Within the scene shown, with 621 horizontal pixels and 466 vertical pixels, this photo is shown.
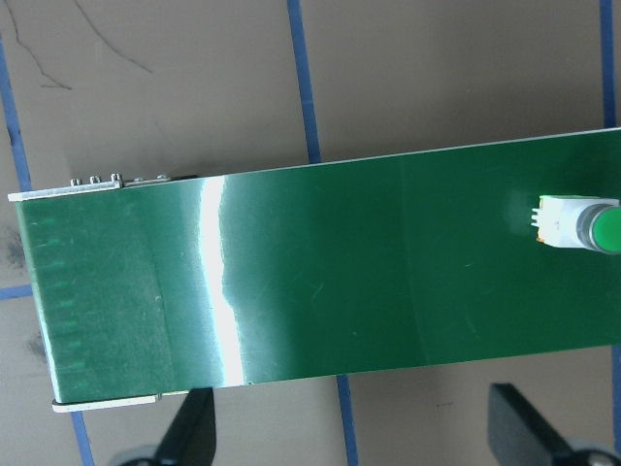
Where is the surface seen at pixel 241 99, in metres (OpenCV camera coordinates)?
(-0.061, -0.106, 0.363)

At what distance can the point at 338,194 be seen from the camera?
12.07 inches

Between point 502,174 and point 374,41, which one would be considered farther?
point 374,41

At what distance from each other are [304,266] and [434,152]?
11.8 cm

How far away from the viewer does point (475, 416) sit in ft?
1.313

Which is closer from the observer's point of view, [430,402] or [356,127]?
[356,127]

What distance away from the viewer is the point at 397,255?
31.2 centimetres

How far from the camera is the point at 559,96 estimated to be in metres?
0.360

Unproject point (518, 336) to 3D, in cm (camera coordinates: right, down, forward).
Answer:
(14.3, 7.5, 31.6)

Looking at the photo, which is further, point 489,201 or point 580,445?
point 580,445

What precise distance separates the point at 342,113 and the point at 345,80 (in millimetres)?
26

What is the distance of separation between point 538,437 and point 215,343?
24.6 centimetres

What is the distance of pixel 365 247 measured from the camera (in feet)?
1.022

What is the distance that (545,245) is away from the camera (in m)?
0.310

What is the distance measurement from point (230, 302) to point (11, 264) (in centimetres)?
21.3

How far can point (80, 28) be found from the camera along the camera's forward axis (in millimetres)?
356

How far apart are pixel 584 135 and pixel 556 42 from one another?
10.3 cm

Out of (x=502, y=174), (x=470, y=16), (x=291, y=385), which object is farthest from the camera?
(x=291, y=385)

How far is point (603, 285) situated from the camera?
12.33 inches

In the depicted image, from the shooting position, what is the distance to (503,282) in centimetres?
31.3

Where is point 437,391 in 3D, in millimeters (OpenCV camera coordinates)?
(107, 143, 397)

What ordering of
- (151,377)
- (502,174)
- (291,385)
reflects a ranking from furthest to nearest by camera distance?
1. (291,385)
2. (151,377)
3. (502,174)

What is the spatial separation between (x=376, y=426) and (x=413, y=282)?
0.545ft
